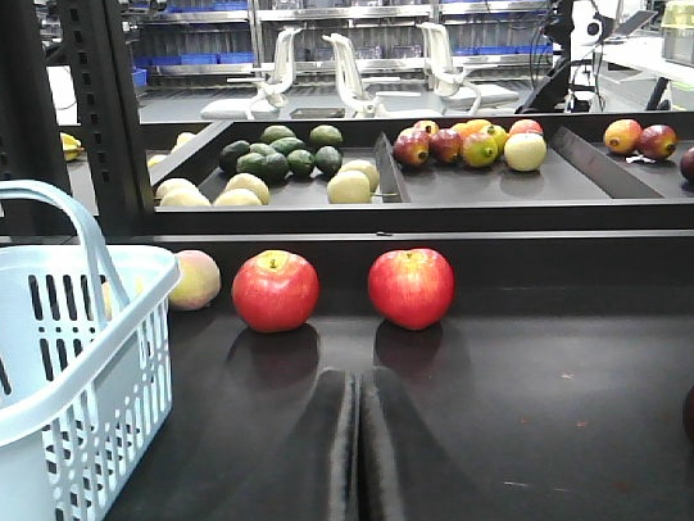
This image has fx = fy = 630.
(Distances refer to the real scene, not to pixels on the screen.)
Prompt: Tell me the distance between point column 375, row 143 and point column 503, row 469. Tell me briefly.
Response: Approximately 118.2 centimeters.

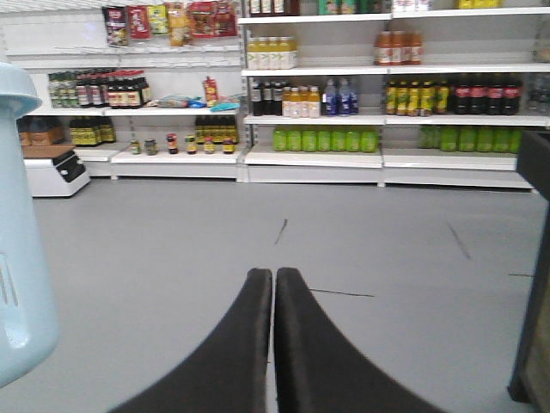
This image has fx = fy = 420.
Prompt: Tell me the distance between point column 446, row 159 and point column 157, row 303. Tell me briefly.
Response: Approximately 197.4 centimeters.

